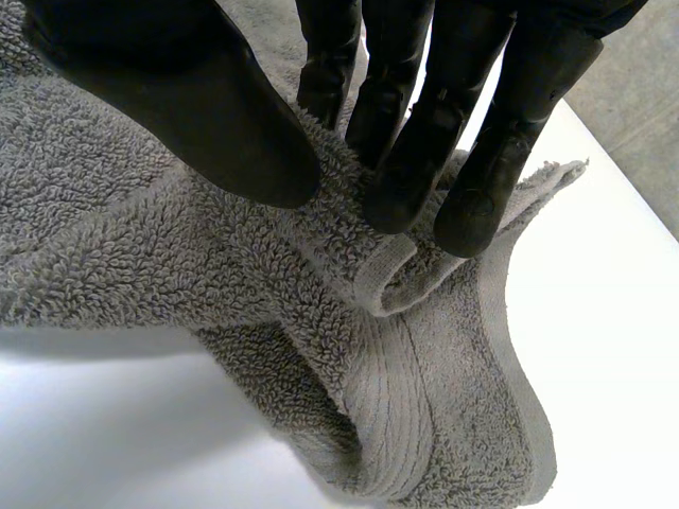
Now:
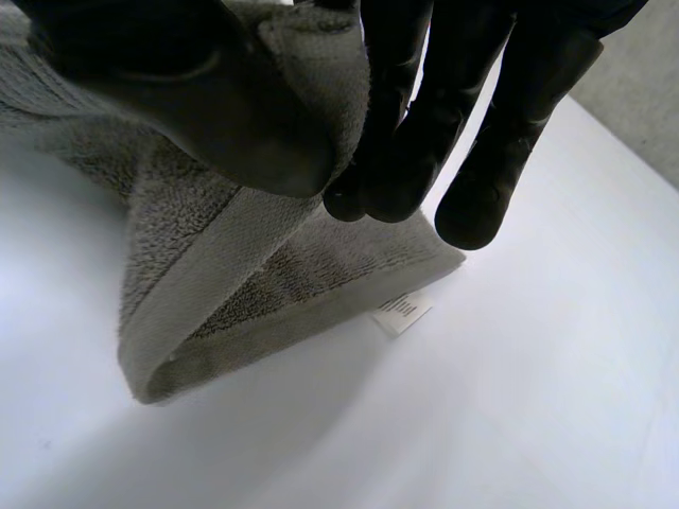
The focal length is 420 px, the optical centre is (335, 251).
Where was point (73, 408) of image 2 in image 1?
out of view
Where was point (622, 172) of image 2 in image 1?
out of view
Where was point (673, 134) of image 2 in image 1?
out of view
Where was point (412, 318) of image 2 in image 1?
out of view
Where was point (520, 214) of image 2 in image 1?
out of view
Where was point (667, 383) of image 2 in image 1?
out of view
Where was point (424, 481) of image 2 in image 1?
out of view
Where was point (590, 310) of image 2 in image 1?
out of view
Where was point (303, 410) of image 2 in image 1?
out of view
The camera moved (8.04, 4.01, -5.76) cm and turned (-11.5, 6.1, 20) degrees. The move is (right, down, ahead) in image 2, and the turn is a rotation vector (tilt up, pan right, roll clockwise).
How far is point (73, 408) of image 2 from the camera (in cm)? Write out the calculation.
In image 1: out of view, so can't triangulate
Estimated depth ≈ 18.1 cm
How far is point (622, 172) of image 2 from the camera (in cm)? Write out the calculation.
In image 1: out of view, so can't triangulate
Estimated depth ≈ 53.3 cm
